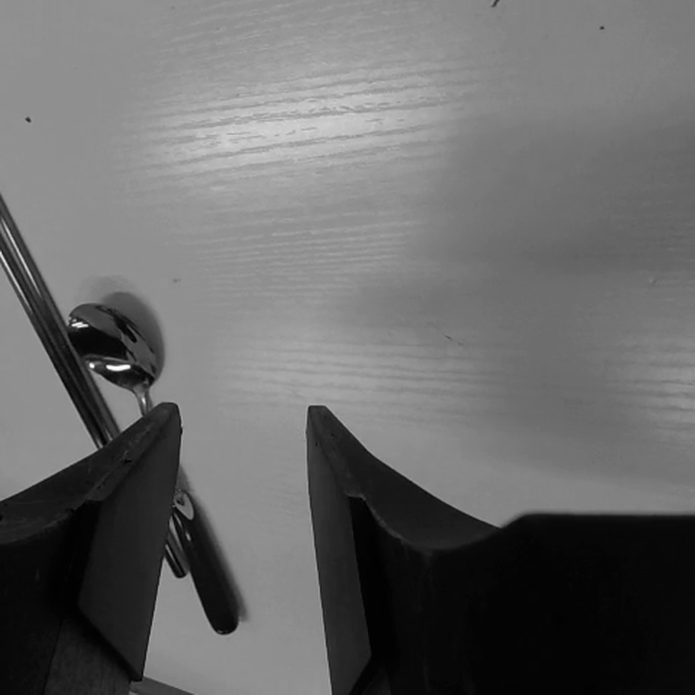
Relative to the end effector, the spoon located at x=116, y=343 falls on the left.
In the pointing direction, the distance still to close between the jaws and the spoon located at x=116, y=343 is 66 mm.
